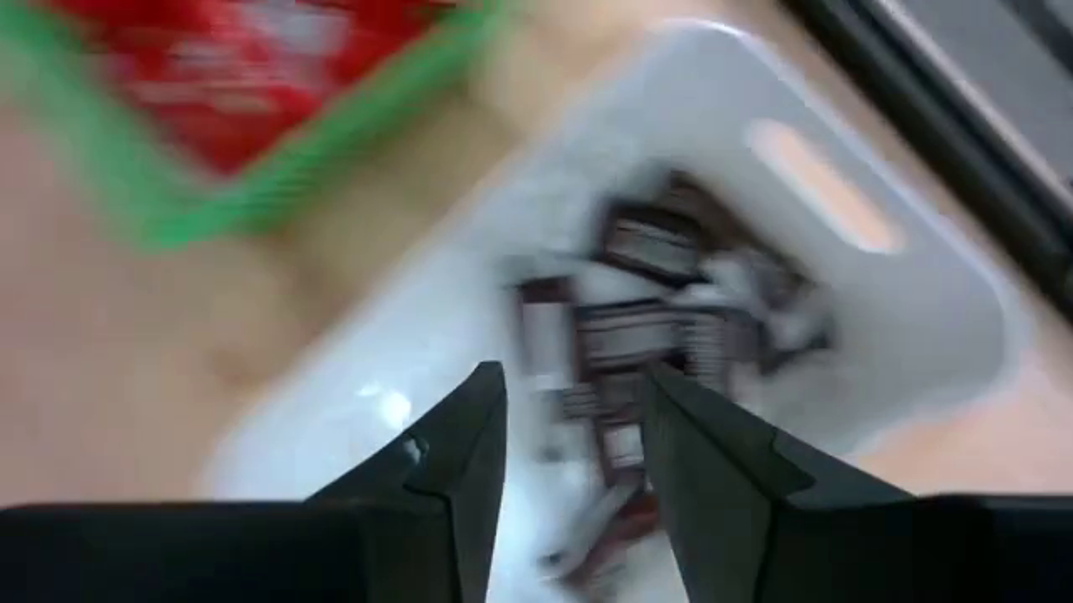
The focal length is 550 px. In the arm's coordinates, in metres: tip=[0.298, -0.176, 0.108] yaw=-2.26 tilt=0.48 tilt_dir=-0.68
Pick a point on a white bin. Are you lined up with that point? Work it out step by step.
White bin: at (926, 302)
Where the gripper would land: (562, 378)
Offset right in the picture: about 0.109 m
Offset up in the picture: about 0.024 m
Picture right, in the arm's axes = (cos(yaw), sin(yaw)) = (cos(-2.26), sin(-2.26)) = (-0.636, -0.772)
Picture up, in the arm's axes = (-sin(yaw), cos(yaw)) = (0.772, -0.636)
Move = offset right * picture right + offset up * picture up = 0.109 * (-0.636, -0.772) + 0.024 * (0.772, -0.636) = (-0.051, -0.099) m
New position = tip + move = (0.298, -0.176) + (-0.051, -0.099) = (0.247, -0.275) m
Distance to move = sqrt((-0.051)^2 + (-0.099)^2) = 0.111 m
Lined up (within 0.02 m)? 0.111 >= 0.02, so no
